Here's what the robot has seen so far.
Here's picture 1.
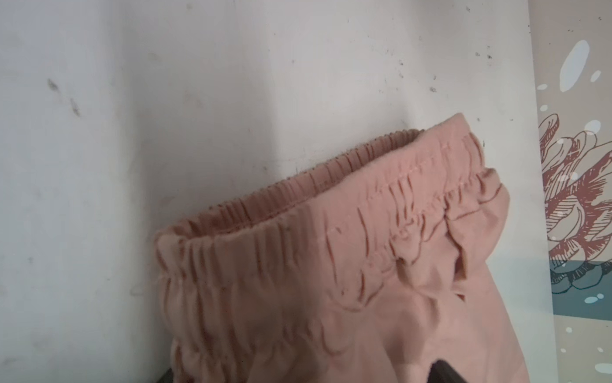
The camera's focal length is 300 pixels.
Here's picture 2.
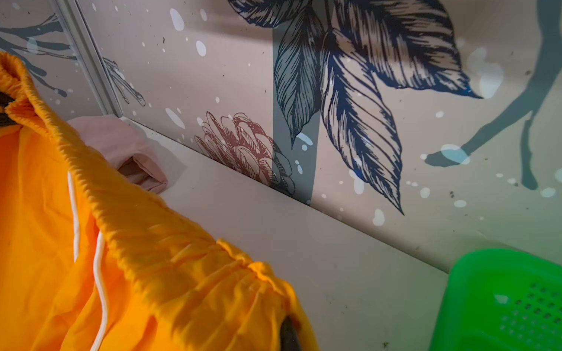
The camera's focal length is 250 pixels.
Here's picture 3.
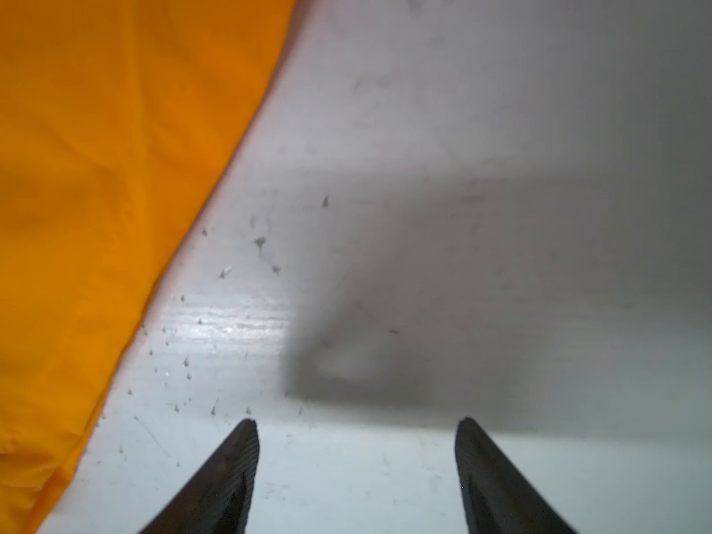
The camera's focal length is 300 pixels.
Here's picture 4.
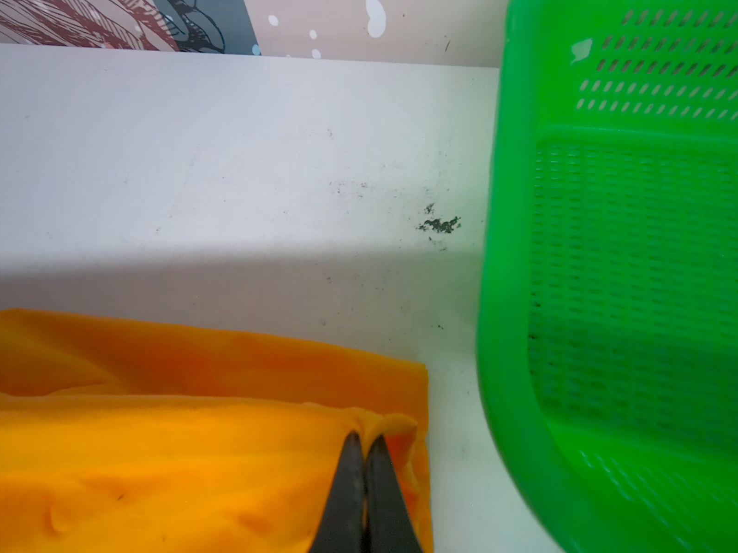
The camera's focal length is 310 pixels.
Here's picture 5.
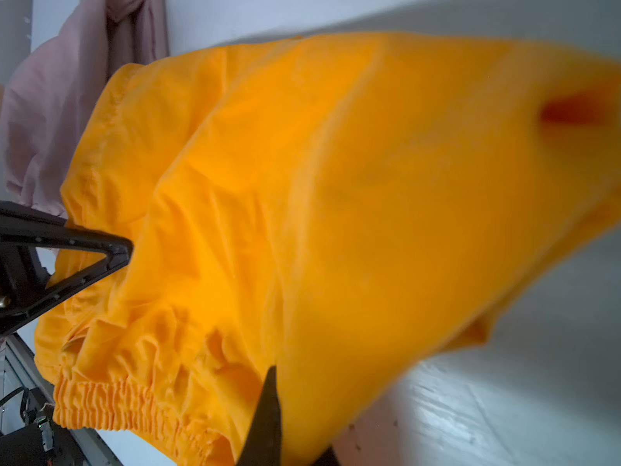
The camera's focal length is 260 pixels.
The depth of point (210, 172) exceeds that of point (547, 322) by 0.033 m.
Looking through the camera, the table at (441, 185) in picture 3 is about 0.092 m away.
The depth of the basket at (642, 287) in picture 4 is 0.194 m.
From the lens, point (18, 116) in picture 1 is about 0.076 m away.
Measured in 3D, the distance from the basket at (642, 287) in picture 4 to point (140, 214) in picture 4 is 0.355 m.
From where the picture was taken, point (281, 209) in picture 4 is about 0.234 m away.
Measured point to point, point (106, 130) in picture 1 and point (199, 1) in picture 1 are 0.055 m apart.
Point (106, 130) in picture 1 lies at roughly 0.088 m from the camera.
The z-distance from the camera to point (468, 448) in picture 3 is 0.085 m.
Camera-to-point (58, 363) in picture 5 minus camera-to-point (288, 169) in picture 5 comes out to 0.063 m.
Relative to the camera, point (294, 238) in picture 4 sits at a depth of 0.226 m.
